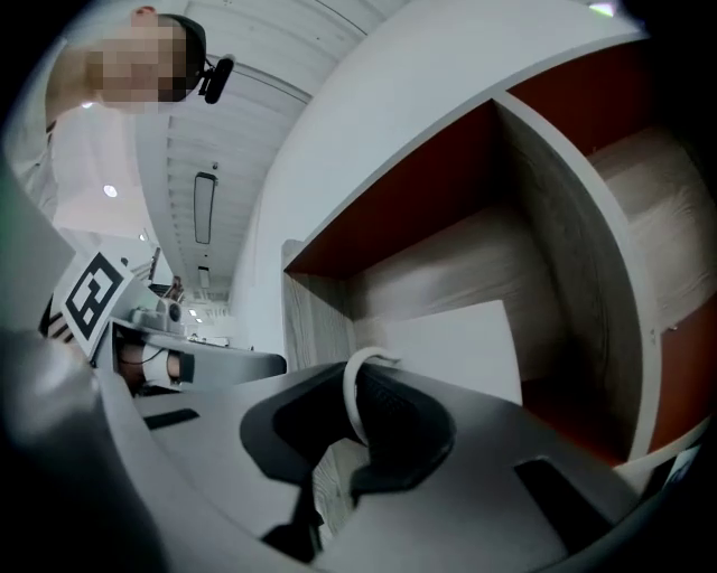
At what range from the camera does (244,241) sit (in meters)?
2.080

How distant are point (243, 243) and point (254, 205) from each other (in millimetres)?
623

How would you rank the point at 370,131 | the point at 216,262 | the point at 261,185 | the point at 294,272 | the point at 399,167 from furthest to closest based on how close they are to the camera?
1. the point at 216,262
2. the point at 261,185
3. the point at 370,131
4. the point at 294,272
5. the point at 399,167

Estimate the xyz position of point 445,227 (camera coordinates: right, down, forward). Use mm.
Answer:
(115, -74, 204)

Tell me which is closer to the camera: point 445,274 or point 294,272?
point 445,274

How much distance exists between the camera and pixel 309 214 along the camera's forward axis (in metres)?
0.510

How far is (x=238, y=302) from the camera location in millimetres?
1967

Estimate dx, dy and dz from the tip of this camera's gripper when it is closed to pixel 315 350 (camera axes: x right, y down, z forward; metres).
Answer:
(-0.058, 0.050, 0.138)

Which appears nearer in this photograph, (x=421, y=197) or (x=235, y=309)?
(x=421, y=197)

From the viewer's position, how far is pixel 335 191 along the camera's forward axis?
1.339 feet

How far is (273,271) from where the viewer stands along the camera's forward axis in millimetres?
756

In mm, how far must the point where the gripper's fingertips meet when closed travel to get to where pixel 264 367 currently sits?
62

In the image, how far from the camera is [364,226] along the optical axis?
0.585 feet

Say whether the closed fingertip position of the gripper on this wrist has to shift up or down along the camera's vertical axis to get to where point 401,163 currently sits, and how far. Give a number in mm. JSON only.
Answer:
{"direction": "up", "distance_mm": 140}

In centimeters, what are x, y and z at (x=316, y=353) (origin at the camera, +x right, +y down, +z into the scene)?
(-6.3, 10.7, 24.4)

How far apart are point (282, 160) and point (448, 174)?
1.411 metres

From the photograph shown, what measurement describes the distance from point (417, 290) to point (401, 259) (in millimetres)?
55

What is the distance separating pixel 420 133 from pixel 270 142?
1955 millimetres

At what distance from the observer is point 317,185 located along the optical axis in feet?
1.638

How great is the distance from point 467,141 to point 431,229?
12.4 cm

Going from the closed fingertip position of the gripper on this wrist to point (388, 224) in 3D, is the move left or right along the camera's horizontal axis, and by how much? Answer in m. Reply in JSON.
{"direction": "right", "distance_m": 0.041}

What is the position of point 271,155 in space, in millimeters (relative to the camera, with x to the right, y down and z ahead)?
(-892, -1331, 1394)

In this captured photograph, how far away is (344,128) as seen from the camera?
42.6cm

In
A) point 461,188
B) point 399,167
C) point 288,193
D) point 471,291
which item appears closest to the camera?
point 399,167

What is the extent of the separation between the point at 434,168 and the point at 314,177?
555 mm

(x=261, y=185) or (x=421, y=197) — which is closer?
(x=421, y=197)

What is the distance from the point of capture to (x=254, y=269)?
3.880 ft
